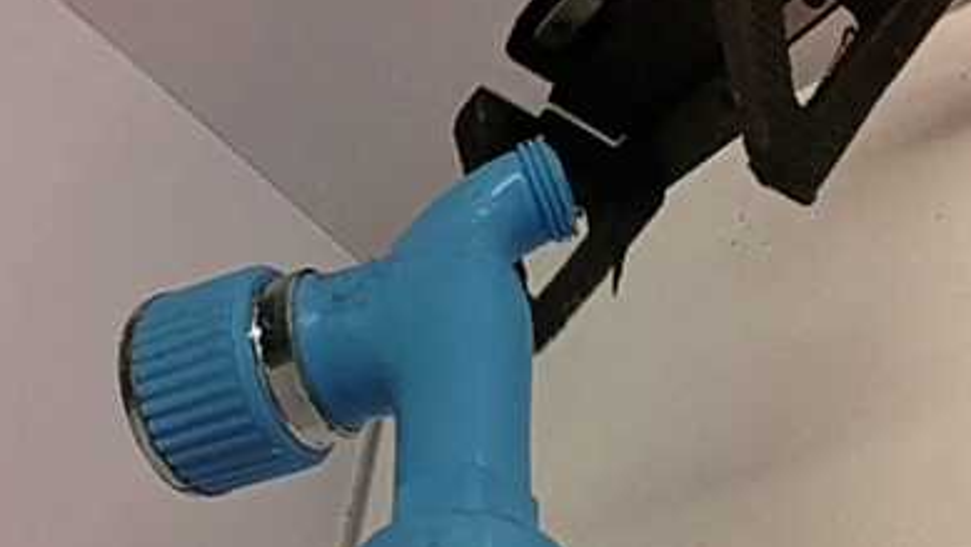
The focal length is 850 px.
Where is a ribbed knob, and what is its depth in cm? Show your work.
Position in the image: (210, 428)
Edges: (186, 291), (241, 488)
Apparent span = √((241 - 186)² + (488 - 291)²) = 205 px
Actual span ≈ 3.7 cm
Distance from the camera = focal length · actual span / apparent span = 850 · 3.7 / 205 = 15.3 cm
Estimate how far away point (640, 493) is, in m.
0.603
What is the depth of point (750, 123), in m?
0.141
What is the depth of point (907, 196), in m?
0.589
